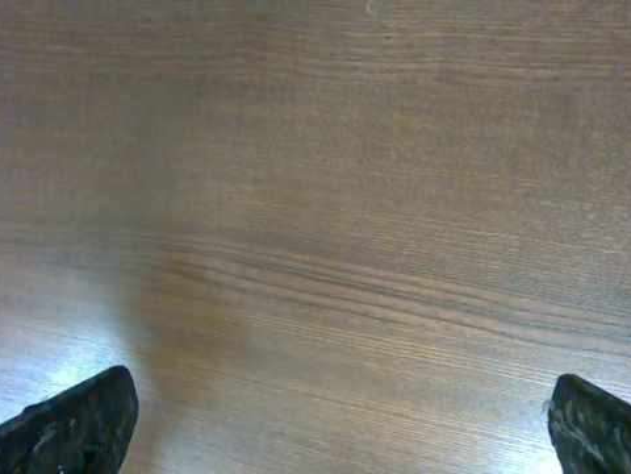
Between the point at (128,378) and the point at (577,278), the one closer to the camera is the point at (128,378).
Measured from the camera, the point at (178,100) is 35.5 centimeters away.
The camera sees the point at (551,146) at a depth of 27.2 centimeters.
In camera coordinates, the point at (243,307) has a depth of 34.2 centimeters.
The camera's distance to the point at (28,129) comes out to 40.1 centimeters.
The point at (126,240) has a depth from the camera of 37.2 centimeters.
